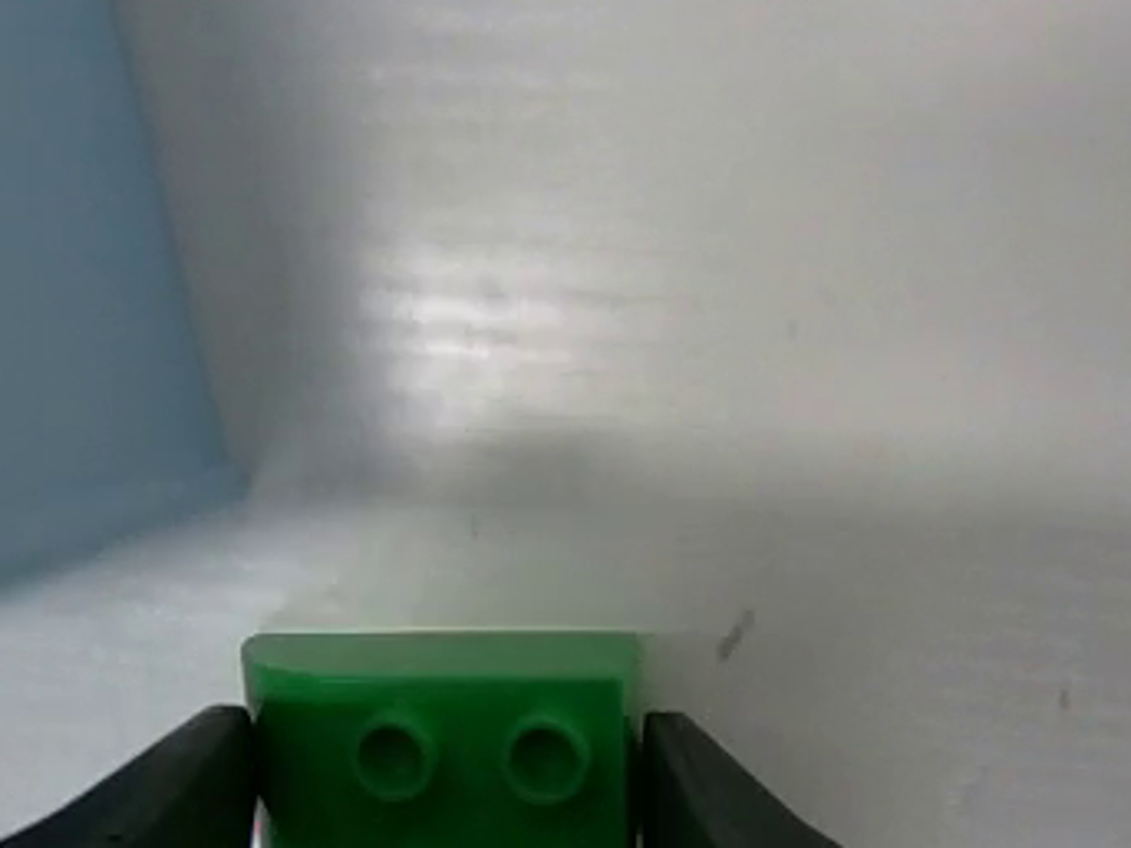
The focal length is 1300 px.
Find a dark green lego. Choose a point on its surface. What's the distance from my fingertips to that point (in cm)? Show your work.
Where the fingertips would meet: at (443, 741), depth ≈ 14.9 cm
Dark green lego: at (446, 773), depth ≈ 13.4 cm
Ahead = object depth − fingertip depth = 13.4 − 14.9 = -1.5 cm
Right of the fingertips ≈ 0.1 cm
Down from the fingertips ≈ 0.1 cm
Straight-line distance = √(ahead² + right² + down²) = √((-1.5)² + 0.1² + 0.1²) = 1.5 cm
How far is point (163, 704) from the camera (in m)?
0.16
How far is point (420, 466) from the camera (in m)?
0.15
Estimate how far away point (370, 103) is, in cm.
14.2
